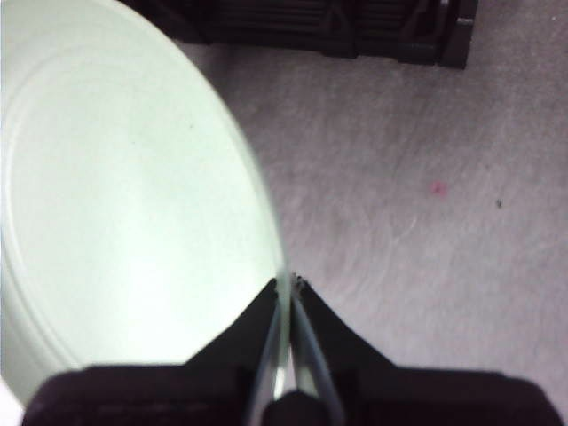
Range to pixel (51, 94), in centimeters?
16.2 centimeters.

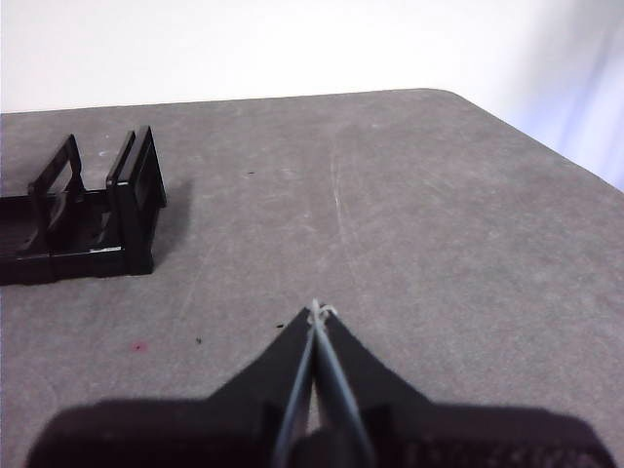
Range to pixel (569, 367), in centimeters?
26.7 centimeters.

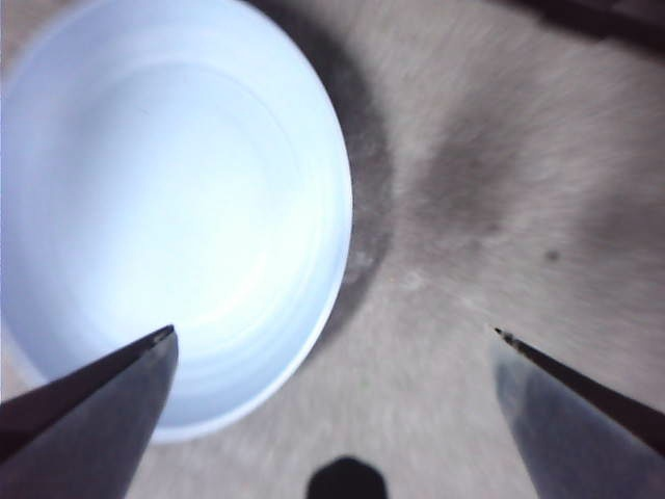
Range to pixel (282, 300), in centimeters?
21.2 centimeters.

